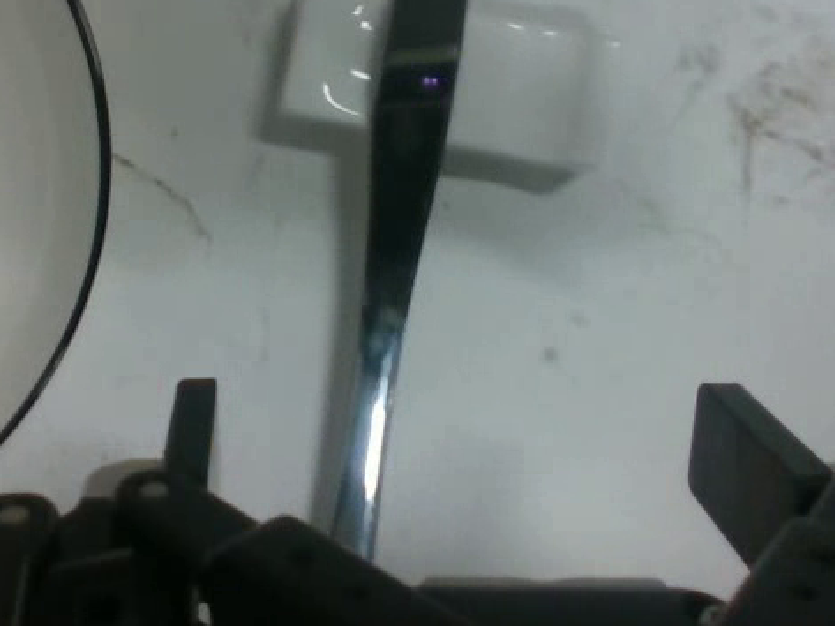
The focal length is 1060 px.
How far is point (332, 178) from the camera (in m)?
0.25
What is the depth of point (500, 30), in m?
0.24
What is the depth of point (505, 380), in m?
0.25
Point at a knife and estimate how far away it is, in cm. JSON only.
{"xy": [401, 203], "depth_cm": 24.2}
